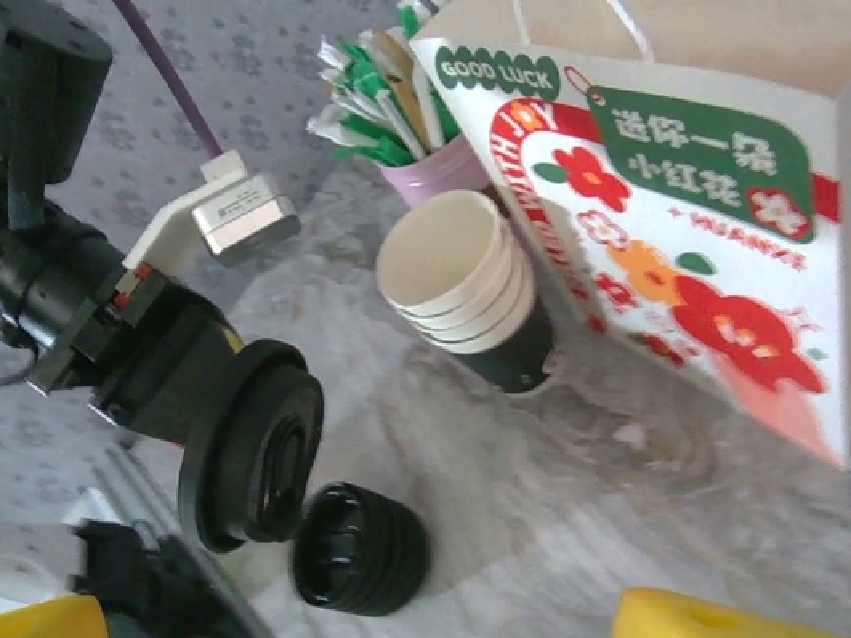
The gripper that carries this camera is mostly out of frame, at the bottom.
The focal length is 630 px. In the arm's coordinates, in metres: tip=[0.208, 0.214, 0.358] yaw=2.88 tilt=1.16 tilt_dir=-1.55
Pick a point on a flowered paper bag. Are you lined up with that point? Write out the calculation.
Flowered paper bag: pixel (705, 207)
Going straight down, the gripper lands: below the picture
Gap right in the picture ≈ 0.085 m
Gap up in the picture ≈ 0.183 m
Picture right, in the arm's axes = (cos(yaw), sin(yaw)) = (cos(2.88), sin(2.88)) = (-0.966, 0.259)
Picture up, in the arm's axes = (-sin(yaw), cos(yaw)) = (-0.259, -0.966)
Move = gap right * picture right + gap up * picture up = 0.085 * (-0.966, 0.259) + 0.183 * (-0.259, -0.966) = (-0.130, -0.155) m
Goal = tip + move = (0.208, 0.214) + (-0.130, -0.155) = (0.078, 0.059) m
Distance to move = sqrt((-0.130)^2 + (-0.155)^2) = 0.202 m
Lined up (within 0.02 m)? 0.202 >= 0.02, so no
